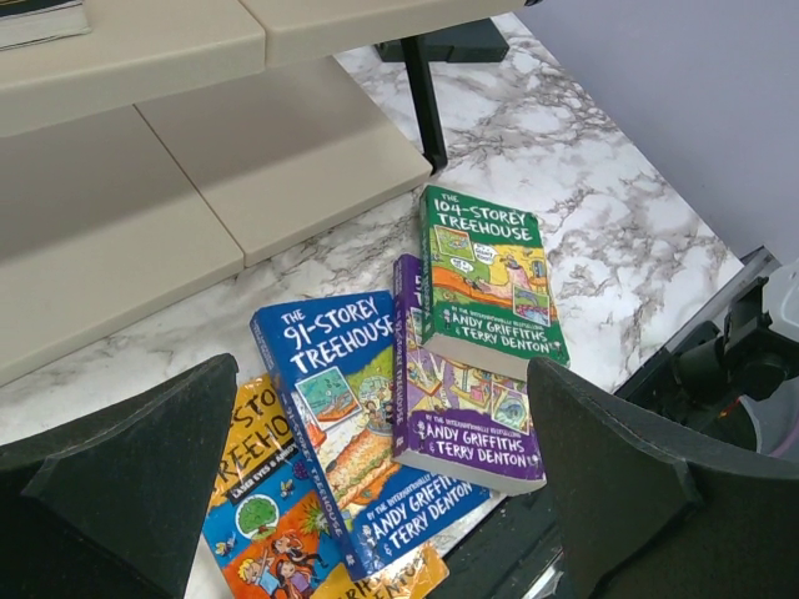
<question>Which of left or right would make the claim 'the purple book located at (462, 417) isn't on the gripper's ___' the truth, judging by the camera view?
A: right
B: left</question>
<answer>B</answer>
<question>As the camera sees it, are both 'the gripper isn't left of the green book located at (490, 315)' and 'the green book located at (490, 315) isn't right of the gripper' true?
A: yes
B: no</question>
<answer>B</answer>
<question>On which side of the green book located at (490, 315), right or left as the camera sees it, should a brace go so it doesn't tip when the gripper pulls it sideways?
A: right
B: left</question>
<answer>B</answer>
